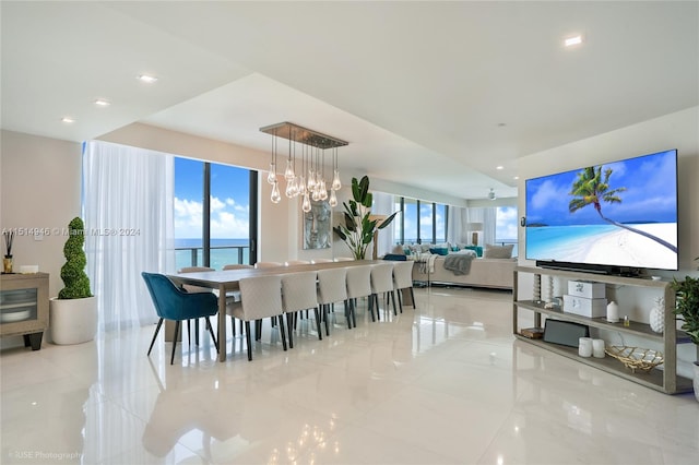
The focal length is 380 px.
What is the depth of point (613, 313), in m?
3.424
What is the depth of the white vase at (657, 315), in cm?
302.8
